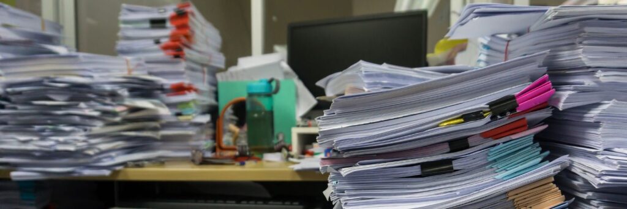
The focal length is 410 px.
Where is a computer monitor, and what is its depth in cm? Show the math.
Pixel: (355, 43)
Edge pixels: (287, 56), (425, 33)
Size in pixels = sqrt((425 - 287)^2 + (56 - 33)^2) = 140 px
Actual size ≈ 44.4 cm
Depth = focal length * actual size / size in pixels = 410 * 44.4 / 140 = 130.0 cm
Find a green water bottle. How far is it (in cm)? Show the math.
Pixel: (260, 115)
Edge pixels: (259, 154), (261, 79)
Size in pixels = sqrt((261 - 259)^2 + (154 - 79)^2) = 75 px
Actual size ≈ 22.5 cm
Depth = focal length * actual size / size in pixels = 410 * 22.5 / 75 = 123.0 cm
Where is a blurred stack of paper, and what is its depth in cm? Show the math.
Pixel: (380, 76)
Edge pixels: (316, 84), (471, 68)
Size in pixels = sqrt((471 - 316)^2 + (84 - 68)^2) = 156 px
Actual size ≈ 24.4 cm
Depth = focal length * actual size / size in pixels = 410 * 24.4 / 156 = 64.1 cm
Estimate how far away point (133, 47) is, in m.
1.23
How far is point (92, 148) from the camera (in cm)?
92.6
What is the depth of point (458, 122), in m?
0.57
